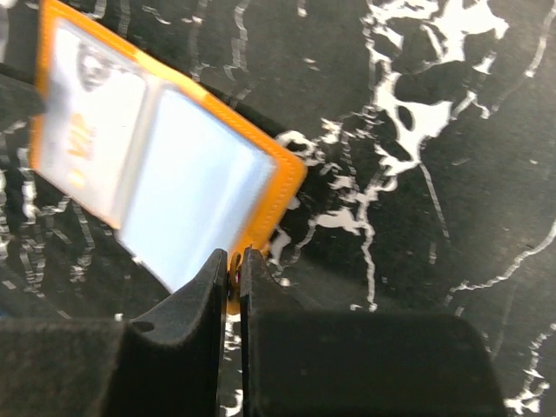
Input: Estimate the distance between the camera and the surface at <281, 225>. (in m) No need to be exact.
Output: 0.18
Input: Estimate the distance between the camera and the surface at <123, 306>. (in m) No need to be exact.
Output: 0.25
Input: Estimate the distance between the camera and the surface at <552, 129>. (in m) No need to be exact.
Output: 0.13
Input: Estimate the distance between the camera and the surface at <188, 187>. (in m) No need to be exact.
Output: 0.17
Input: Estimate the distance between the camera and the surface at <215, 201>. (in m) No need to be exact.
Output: 0.17
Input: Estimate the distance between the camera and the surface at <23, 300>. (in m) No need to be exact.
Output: 0.30
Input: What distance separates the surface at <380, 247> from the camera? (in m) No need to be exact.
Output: 0.16
